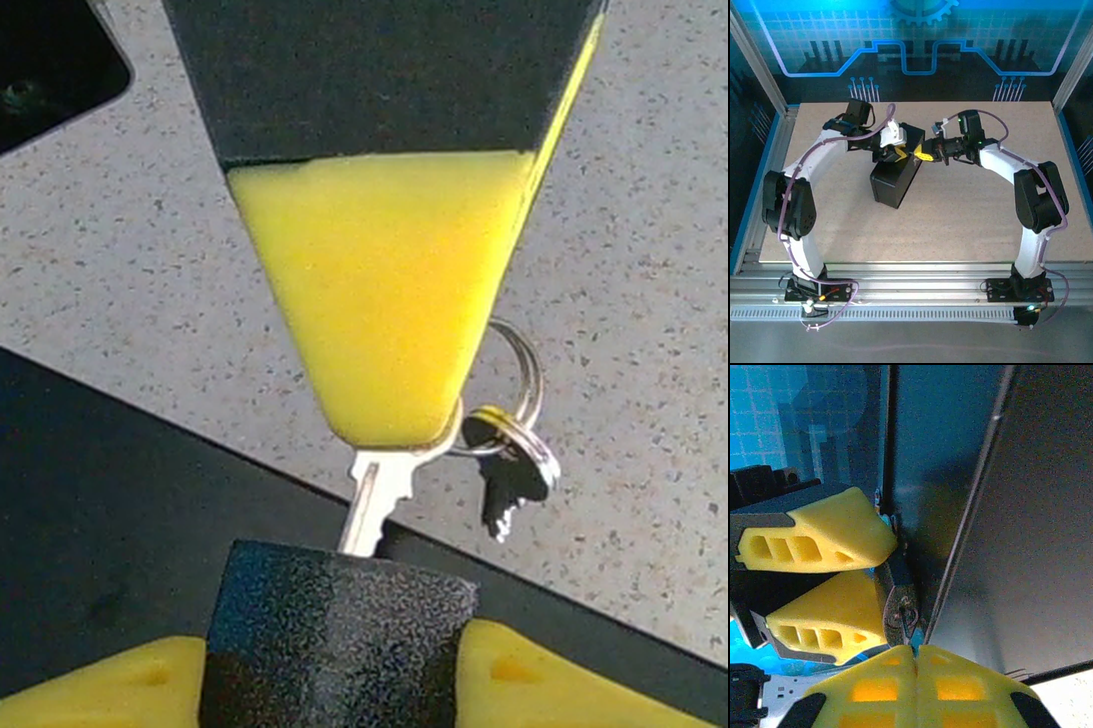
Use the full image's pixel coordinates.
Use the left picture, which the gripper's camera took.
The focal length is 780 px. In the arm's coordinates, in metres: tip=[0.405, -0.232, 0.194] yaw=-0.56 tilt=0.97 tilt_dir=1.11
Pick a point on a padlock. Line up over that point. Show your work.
Padlock: pixel (334, 687)
Spot straight below the gripper: (323, 680)
Offset right in the picture ≈ 0.002 m
Offset up in the picture ≈ -0.001 m
Picture right, in the arm's axes = (cos(yaw), sin(yaw)) = (cos(-0.56), sin(-0.56)) = (0.847, -0.531)
Picture up, in the arm's axes = (-sin(yaw), cos(yaw)) = (0.531, 0.847)
Move = offset right * picture right + offset up * picture up = 0.002 * (0.847, -0.531) + (-0.001) * (0.531, 0.847) = (0.001, -0.002) m
Goal = tip + move = (0.405, -0.232) + (0.001, -0.002) = (0.406, -0.234) m
Distance to move = sqrt(0.001^2 + (-0.002)^2) = 0.002 m
Lined up before the move (within 0.02 m)? 0.002 < 0.02, so yes
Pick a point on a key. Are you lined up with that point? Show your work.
Key: pixel (373, 495)
Spot straight below the gripper: (323, 680)
Offset right in the picture ≈ 0.006 m
Offset up in the picture ≈ 0.024 m
Picture right, in the arm's axes = (cos(yaw), sin(yaw)) = (cos(-0.56), sin(-0.56)) = (0.847, -0.531)
Picture up, in the arm's axes = (-sin(yaw), cos(yaw)) = (0.531, 0.847)
Move = offset right * picture right + offset up * picture up = 0.006 * (0.847, -0.531) + 0.024 * (0.531, 0.847) = (0.018, 0.017) m
Goal = tip + move = (0.405, -0.232) + (0.018, 0.017) = (0.423, -0.215) m
Distance to move = sqrt(0.018^2 + 0.017^2) = 0.025 m
Lined up (within 0.02 m)? 0.025 >= 0.02, so no
